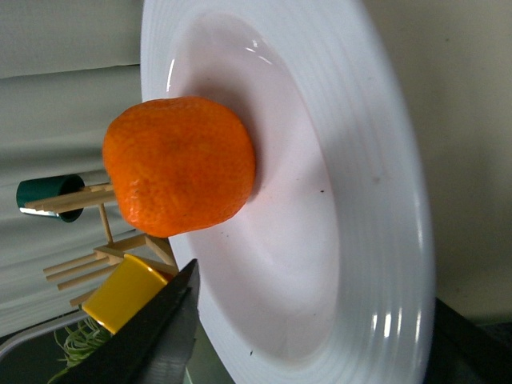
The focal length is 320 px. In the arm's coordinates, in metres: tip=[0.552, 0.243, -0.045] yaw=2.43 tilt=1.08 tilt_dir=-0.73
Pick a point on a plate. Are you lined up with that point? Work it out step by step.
Plate: pixel (384, 201)
Where the gripper would land if lowered straight down: (281, 267)
Gap right in the image: about 0.025 m
Gap up in the image: about 0.036 m
Image right, in the arm's axes = (cos(yaw), sin(yaw)) = (cos(2.43), sin(2.43)) = (-0.757, 0.653)
Image up, in the arm's axes = (-sin(yaw), cos(yaw)) = (-0.653, -0.757)
Move = gap right * image right + gap up * image up = 0.025 * (-0.757, 0.653) + 0.036 * (-0.653, -0.757) = (-0.042, -0.011) m
Goal = tip + move = (0.552, 0.243) + (-0.042, -0.011) = (0.510, 0.232) m
Length of the move = sqrt((-0.042)^2 + (-0.011)^2) = 0.043 m
Lined up (within 0.02 m)? 0.043 >= 0.02, so no
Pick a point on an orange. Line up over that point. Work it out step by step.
Orange: pixel (178, 164)
Where the gripper would land if lowered straight down: (281, 267)
Gap right in the image: about -0.053 m
Gap up in the image: about 0.017 m
Image right, in the arm's axes = (cos(yaw), sin(yaw)) = (cos(2.43), sin(2.43)) = (-0.757, 0.653)
Image up, in the arm's axes = (-sin(yaw), cos(yaw)) = (-0.653, -0.757)
Move = gap right * image right + gap up * image up = -0.053 * (-0.757, 0.653) + 0.017 * (-0.653, -0.757) = (0.029, -0.047) m
Goal = tip + move = (0.552, 0.243) + (0.029, -0.047) = (0.581, 0.196) m
Length of the move = sqrt(0.029^2 + (-0.047)^2) = 0.055 m
Lined up to begin with (within 0.02 m)? 0.055 >= 0.02, so no
